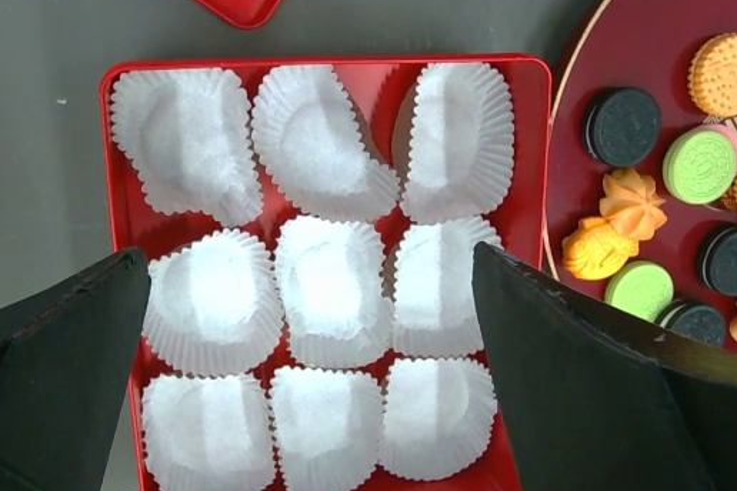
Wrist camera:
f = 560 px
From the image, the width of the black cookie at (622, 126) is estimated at 1.8 inches.
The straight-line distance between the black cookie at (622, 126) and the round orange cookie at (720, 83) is 2.7 inches.
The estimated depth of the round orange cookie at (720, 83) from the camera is 12.7 inches.
